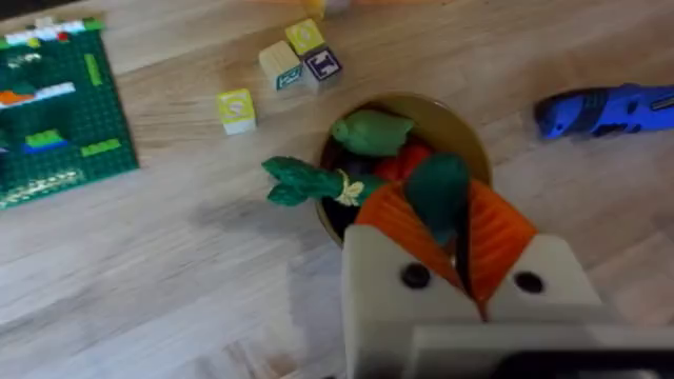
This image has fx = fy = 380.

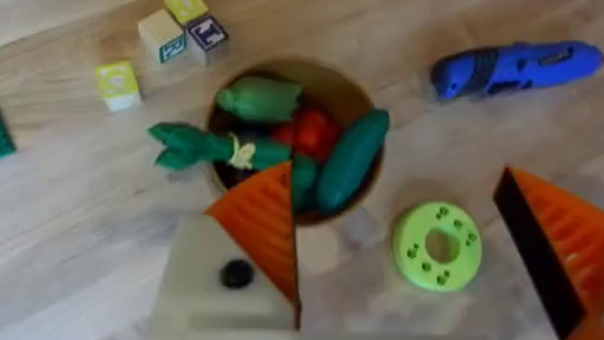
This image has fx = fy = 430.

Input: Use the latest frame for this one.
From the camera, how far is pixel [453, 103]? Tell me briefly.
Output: Close to 51.3 cm.
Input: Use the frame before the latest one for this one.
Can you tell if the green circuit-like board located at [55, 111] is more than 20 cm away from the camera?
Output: yes
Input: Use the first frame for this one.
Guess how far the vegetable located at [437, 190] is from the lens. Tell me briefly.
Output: The depth is 15.3 cm.
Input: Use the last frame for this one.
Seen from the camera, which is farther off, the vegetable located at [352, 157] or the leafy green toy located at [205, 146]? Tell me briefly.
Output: My answer is the vegetable.
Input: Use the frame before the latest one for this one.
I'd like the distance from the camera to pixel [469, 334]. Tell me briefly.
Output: Somewhere near 8.7 cm.
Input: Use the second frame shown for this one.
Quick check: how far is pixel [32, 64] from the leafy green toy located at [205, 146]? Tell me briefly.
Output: Around 23.9 cm, point to point.
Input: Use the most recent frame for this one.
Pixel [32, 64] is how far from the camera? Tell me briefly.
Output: Pixel [32, 64] sits about 41.0 cm away.
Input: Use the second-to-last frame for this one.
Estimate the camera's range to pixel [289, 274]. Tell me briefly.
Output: I'd estimate 35.3 cm.
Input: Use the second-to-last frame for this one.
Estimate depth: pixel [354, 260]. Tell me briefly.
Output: Around 11.9 cm.
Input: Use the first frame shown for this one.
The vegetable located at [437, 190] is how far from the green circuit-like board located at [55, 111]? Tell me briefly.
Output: I'd say 37.3 cm.
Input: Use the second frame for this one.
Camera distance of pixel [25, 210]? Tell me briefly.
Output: I'd estimate 36.7 cm.
